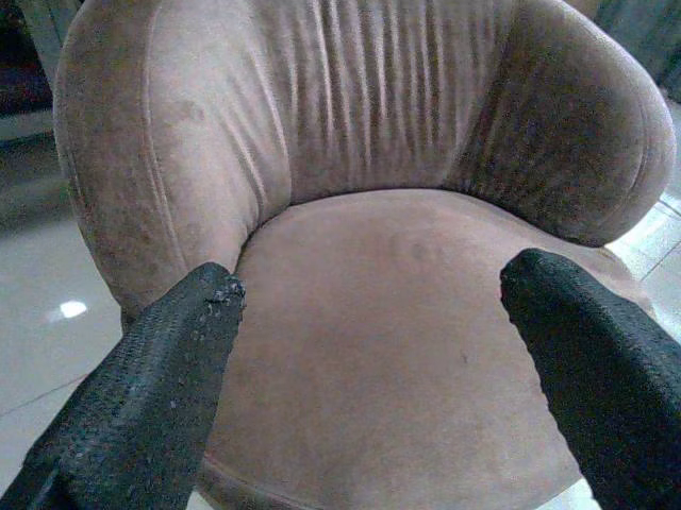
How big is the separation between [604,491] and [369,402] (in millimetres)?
433

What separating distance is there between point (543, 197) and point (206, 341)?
31.89 inches

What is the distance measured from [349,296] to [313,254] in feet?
0.338

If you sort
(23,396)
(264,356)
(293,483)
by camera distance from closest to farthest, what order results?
(293,483) < (264,356) < (23,396)

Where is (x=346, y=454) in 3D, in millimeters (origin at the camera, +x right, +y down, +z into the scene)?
(5, 207, 455)

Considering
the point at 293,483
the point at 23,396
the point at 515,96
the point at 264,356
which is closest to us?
the point at 293,483

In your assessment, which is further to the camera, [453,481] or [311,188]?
[311,188]

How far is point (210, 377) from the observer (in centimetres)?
8.5

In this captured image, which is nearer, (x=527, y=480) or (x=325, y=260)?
(x=527, y=480)

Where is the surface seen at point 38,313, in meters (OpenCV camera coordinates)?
(-0.689, 0.133, 0.995)

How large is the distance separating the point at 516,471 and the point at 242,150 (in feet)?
1.678

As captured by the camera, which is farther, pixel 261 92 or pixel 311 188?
pixel 311 188

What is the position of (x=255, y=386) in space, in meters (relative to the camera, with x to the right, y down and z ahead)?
(-0.097, 0.149, 0.496)

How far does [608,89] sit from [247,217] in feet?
1.959

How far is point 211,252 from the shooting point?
1.705 feet

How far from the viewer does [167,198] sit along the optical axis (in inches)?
17.76

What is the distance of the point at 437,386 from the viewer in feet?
1.649

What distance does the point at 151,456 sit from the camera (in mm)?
63

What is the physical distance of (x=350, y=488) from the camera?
1.458 feet

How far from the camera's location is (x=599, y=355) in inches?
2.83

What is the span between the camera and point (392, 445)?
46.1 cm

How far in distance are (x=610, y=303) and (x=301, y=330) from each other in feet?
1.593

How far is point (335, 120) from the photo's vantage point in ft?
2.312
